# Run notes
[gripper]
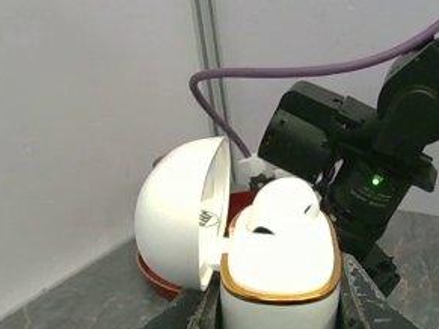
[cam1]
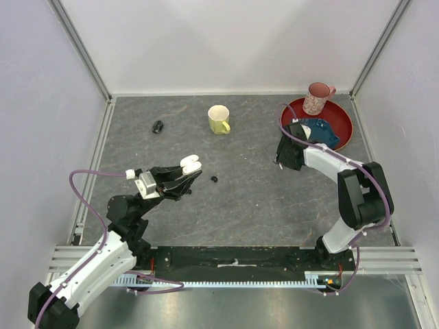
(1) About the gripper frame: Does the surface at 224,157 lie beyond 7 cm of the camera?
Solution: Yes.
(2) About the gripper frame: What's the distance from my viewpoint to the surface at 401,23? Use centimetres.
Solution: 81.0 cm.
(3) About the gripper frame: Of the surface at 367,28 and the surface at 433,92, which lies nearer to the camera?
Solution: The surface at 433,92.
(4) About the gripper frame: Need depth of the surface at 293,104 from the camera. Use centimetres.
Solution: 44.5 cm.
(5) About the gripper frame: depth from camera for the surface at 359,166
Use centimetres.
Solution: 43.8 cm.
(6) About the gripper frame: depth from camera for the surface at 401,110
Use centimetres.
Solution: 38.8 cm.
